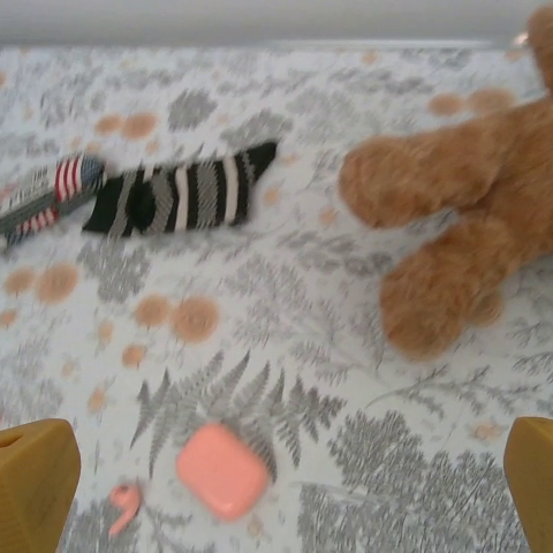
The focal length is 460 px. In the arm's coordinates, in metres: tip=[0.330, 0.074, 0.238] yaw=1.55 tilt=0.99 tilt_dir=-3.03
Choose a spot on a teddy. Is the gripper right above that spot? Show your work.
Teddy: pixel (520, 196)
Where the gripper would land: (360, 501)
Offset right in the picture ≈ 0.120 m
Offset up in the picture ≈ 0.174 m
Picture right, in the arm's axes = (cos(yaw), sin(yaw)) = (cos(1.55), sin(1.55)) = (0.021, 1.000)
Picture up, in the arm's axes = (-sin(yaw), cos(yaw)) = (-1.000, 0.021)
Move = offset right × picture right + offset up × picture up = 0.120 × (0.021, 1.000) + 0.174 × (-1.000, 0.021) = (-0.171, 0.124) m
Goal = tip + move = (0.330, 0.074) + (-0.171, 0.124) = (0.159, 0.198) m
Length of the move = √((-0.171)² + 0.124²) = 0.211 m
Lined up (within 0.02 m)? 0.211 ≥ 0.02, so no
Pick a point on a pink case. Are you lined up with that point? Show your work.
Pink case: pixel (221, 469)
Where the gripper would land: (360, 501)
Offset right in the picture ≈ -0.086 m
Offset up in the picture ≈ 0.019 m
Picture right, in the arm's axes = (cos(yaw), sin(yaw)) = (cos(1.55), sin(1.55)) = (0.021, 1.000)
Picture up, in the arm's axes = (-sin(yaw), cos(yaw)) = (-1.000, 0.021)
Move = offset right × picture right + offset up × picture up = -0.086 × (0.021, 1.000) + 0.019 × (-1.000, 0.021) = (-0.021, -0.086) m
Goal = tip + move = (0.330, 0.074) + (-0.021, -0.086) = (0.309, -0.012) m
Length of the move = √((-0.021)² + (-0.086)²) = 0.089 m
Lined up (within 0.02 m)? 0.089 ≥ 0.02, so no
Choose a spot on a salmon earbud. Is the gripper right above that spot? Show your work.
Salmon earbud: pixel (127, 505)
Where the gripper would land: (360, 501)
Offset right in the picture ≈ -0.154 m
Offset up in the picture ≈ -0.001 m
Picture right, in the arm's axes = (cos(yaw), sin(yaw)) = (cos(1.55), sin(1.55)) = (0.021, 1.000)
Picture up, in the arm's axes = (-sin(yaw), cos(yaw)) = (-1.000, 0.021)
Move = offset right × picture right + offset up × picture up = -0.154 × (0.021, 1.000) + (-0.001) × (-1.000, 0.021) = (-0.002, -0.154) m
Goal = tip + move = (0.330, 0.074) + (-0.002, -0.154) = (0.328, -0.080) m
Length of the move = √((-0.002)² + (-0.154)²) = 0.154 m
Lined up (within 0.02 m)? 0.154 ≥ 0.02, so no
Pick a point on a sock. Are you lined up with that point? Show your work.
Sock: pixel (179, 196)
Where the gripper would land: (360, 501)
Offset right in the picture ≈ -0.145 m
Offset up in the picture ≈ 0.253 m
Picture right, in the arm's axes = (cos(yaw), sin(yaw)) = (cos(1.55), sin(1.55)) = (0.021, 1.000)
Picture up, in the arm's axes = (-sin(yaw), cos(yaw)) = (-1.000, 0.021)
Move = offset right × picture right + offset up × picture up = -0.145 × (0.021, 1.000) + 0.253 × (-1.000, 0.021) = (-0.256, -0.140) m
Goal = tip + move = (0.330, 0.074) + (-0.256, -0.140) = (0.074, -0.066) m
Length of the move = √((-0.256)² + (-0.140)²) = 0.292 m
Lined up (within 0.02 m)? 0.292 ≥ 0.02, so no
